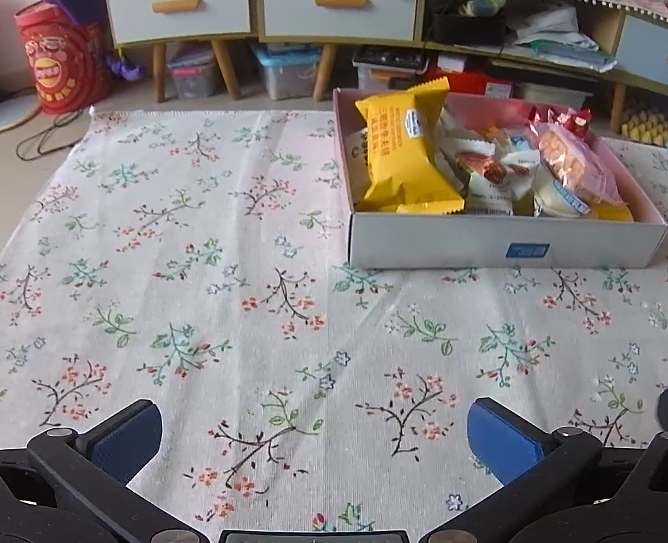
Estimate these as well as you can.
3D dist the shallow white cardboard box near (504, 245) to the nut pack near (489, 168): 53 mm
the yellow pack near (407, 149) ↔ the red drum near (61, 58) distance: 1268 mm
the pink pack near (577, 159) distance from the floral tablecloth near (201, 257): 281 mm
